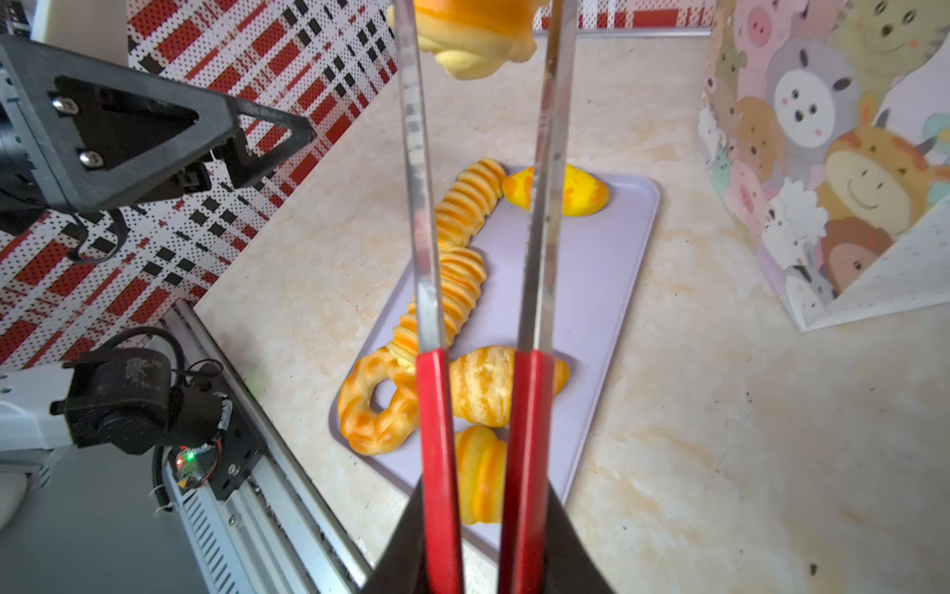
the lavender tray at pixel (605, 238) horizontal side vs hand = right
hand lateral shift for the small curved bread at pixel (483, 372) (cm; count right as positive) = +0.4
